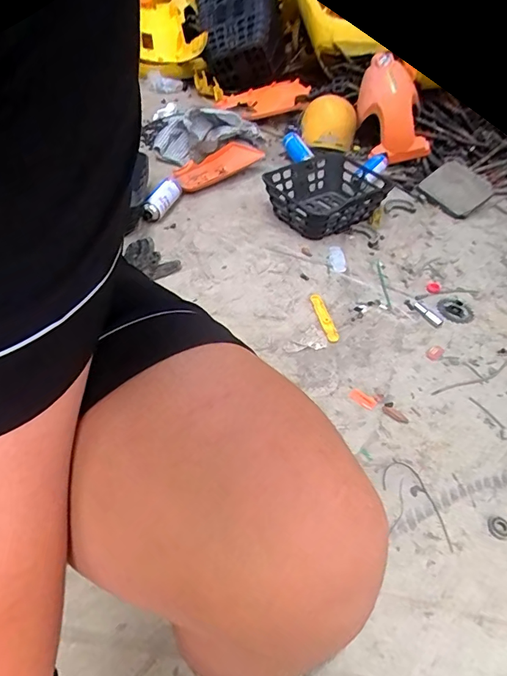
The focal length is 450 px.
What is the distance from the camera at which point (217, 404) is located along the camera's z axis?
215 mm

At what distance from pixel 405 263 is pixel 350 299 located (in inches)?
7.83

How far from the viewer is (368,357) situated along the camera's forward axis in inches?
37.83

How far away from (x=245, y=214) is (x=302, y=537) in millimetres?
1153

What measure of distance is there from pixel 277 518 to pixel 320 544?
0.85 inches

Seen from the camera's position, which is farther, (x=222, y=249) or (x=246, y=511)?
(x=222, y=249)

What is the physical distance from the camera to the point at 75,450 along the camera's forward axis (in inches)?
9.20

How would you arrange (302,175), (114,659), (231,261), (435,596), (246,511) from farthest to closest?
(302,175) > (231,261) > (435,596) > (114,659) > (246,511)

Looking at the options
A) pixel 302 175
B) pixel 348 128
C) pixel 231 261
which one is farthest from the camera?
pixel 348 128

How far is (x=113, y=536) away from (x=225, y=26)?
187.5cm

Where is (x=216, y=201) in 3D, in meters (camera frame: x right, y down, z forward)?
(-0.108, -0.398, 1.300)

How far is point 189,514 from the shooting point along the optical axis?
196 mm

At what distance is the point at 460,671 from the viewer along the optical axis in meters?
0.595

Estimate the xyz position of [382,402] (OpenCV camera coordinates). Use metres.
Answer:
(0.255, 0.127, 0.880)

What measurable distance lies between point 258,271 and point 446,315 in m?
0.463

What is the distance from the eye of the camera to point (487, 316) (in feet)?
3.509

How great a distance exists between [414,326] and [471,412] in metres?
0.245

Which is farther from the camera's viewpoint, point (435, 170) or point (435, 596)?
point (435, 170)

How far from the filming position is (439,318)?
1.049 m

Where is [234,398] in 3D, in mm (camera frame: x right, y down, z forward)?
(-9, 30, 219)

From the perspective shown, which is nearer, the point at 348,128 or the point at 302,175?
the point at 302,175

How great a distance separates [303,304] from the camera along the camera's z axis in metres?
1.039

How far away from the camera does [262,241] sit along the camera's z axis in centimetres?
119.4
